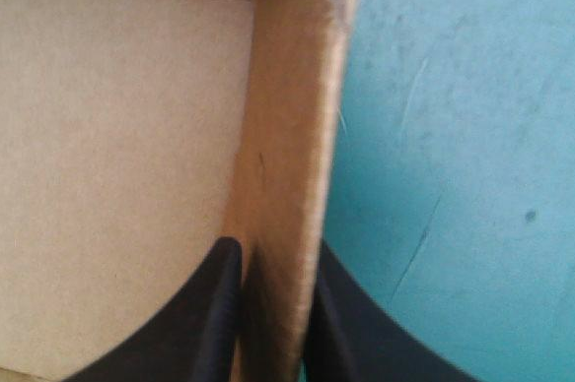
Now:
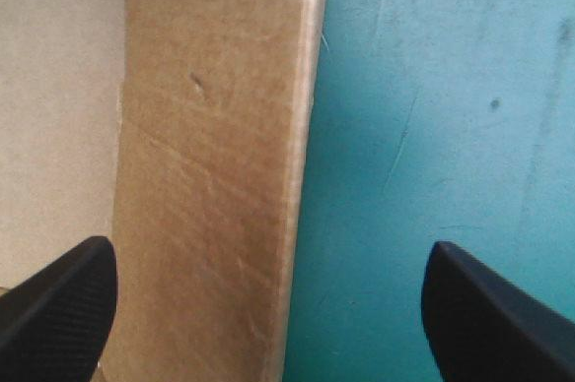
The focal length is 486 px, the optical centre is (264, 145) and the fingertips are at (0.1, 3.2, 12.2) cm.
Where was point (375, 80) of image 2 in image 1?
[396, 172]
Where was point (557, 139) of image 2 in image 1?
out of view
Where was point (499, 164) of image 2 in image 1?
[529, 283]
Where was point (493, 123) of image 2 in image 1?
[527, 236]
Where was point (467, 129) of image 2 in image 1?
[495, 239]
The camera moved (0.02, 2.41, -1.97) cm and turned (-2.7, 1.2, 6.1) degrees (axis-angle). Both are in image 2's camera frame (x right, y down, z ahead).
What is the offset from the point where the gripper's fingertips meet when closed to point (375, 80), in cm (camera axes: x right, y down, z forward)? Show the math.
In image 1: (396, 172)
Lens distortion: small
Without the rotation = (396, 172) rotated by (2.7, -1.2, -6.1) degrees = (386, 135)
Disparity in y = 135 - 80 = 55 px
Pixels from centre = 135 - 145 = -10 px
Depth = (focal length * move down - pixels from centre * move ahead) / disparity = (486 * 2.41 - (-10) * (-1.97)) / 55 = (1171.26 - 19.7) / 55 = 1151.56 / 55 = 20.9 cm
Right of the camera = (x - centre x) * depth / focal length = (375 - 264) * 20.9 / 486 = 4.8 cm
Down from the camera = (y - centre y) * depth / focal length = (80 - 145) * 20.9 / 486 = -2.8 cm
From the fingertips = (right, down, depth) - fingertips = (4.8, -2.8, 20.9) - (0.1, 3.2, 12.2) = (4.7, -6.0, 8.7) cm
Would the fingertips close on that exact spot? no
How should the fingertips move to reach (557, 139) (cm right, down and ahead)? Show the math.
In image 1: out of view, so can't triangulate
Depth: about 20.1 cm
Right of the camera = (x - centre x) * depth / focal length = (557 - 264) * 20.1 / 486 = 12.1 cm
Down from the camera = (y - centre y) * depth / focal length = (139 - 145) * 20.1 / 486 = -0.2 cm
From the fingertips = (right, down, depth) - fingertips = (12.1, -0.2, 20.1) - (0.1, 3.2, 12.2) = (12.0, -3.4, 7.9) cm
Would the fingertips close on that exact spot? no
